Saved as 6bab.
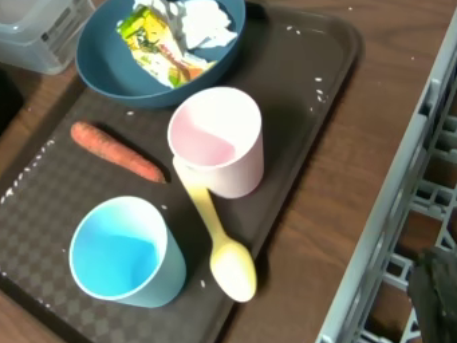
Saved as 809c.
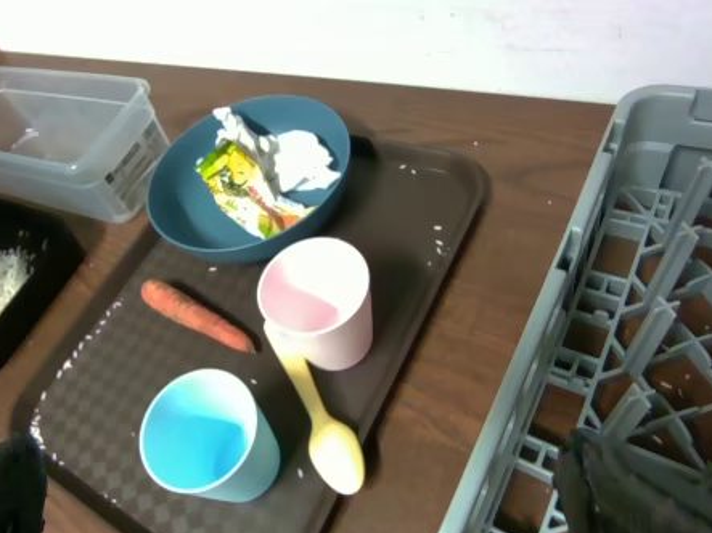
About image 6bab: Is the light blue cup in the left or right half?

left

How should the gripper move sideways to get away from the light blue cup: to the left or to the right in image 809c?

right

